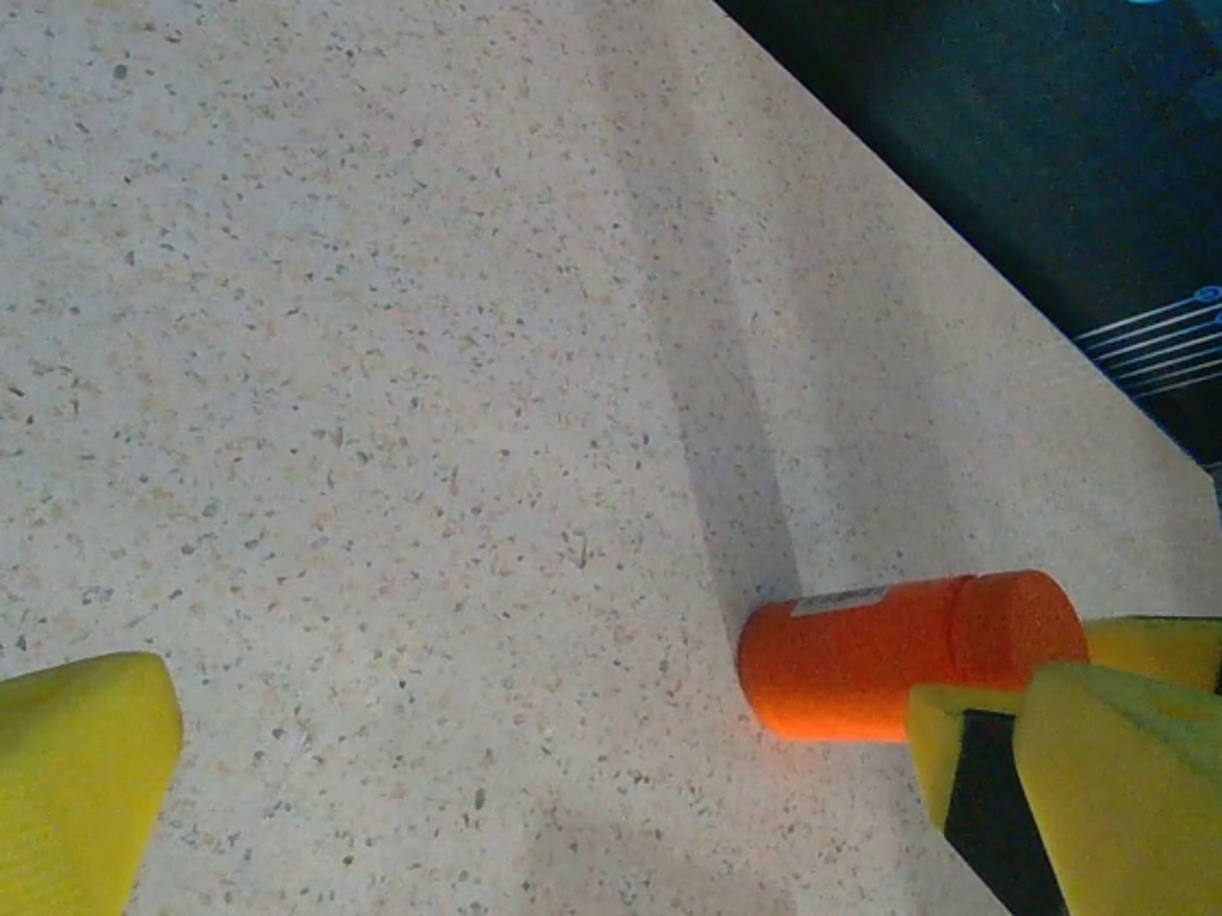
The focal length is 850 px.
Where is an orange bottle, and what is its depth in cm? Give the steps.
Pixel: (830, 665)
Edge pixels: (742, 685), (1084, 637)
Apparent size = √((1084 - 742)² + (685 - 637)²) = 345 px
Real size ≈ 11.7 cm
Distance = focal length × real size / apparent size = 850 × 11.7 / 345 = 28.8 cm
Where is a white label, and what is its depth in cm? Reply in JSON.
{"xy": [830, 602], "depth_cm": 30.7}
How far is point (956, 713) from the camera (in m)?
0.225
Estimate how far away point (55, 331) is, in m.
0.210
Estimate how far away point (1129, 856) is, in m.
0.073
